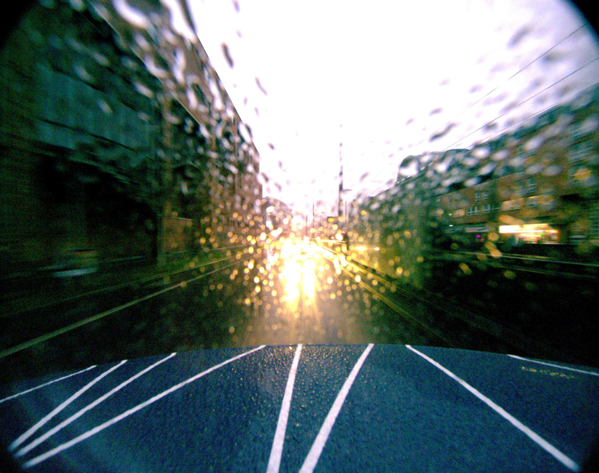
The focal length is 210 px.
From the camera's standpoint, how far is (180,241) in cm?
1946

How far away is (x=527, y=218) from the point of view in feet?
108

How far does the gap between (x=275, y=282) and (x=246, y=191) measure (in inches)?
1302

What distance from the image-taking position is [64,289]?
6.85 metres

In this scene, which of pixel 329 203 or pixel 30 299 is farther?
pixel 329 203

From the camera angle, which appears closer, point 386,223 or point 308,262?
point 386,223

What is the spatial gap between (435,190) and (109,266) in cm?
1532

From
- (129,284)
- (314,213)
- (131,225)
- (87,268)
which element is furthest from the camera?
(314,213)

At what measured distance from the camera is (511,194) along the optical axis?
34504 millimetres

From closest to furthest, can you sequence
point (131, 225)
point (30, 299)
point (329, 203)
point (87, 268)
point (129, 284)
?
point (30, 299) < point (87, 268) < point (129, 284) < point (131, 225) < point (329, 203)

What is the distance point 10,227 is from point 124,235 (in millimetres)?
5940

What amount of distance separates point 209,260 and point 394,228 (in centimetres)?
1345

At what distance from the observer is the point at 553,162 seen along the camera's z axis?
28.7 m

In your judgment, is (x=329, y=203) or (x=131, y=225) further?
(x=329, y=203)

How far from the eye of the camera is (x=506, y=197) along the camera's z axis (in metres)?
35.3

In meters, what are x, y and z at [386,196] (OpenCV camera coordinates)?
(2.63, -1.31, 6.46)

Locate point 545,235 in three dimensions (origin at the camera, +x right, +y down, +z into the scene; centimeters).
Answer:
(3522, -50, 3033)

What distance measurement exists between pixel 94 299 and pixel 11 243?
465cm

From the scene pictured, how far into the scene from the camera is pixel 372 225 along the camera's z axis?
25.5ft

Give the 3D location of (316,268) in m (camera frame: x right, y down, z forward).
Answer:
(0.87, 1.57, 11.30)

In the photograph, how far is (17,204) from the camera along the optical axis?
7.66 meters

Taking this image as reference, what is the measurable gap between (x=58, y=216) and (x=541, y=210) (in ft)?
164

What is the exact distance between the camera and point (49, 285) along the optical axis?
730 cm
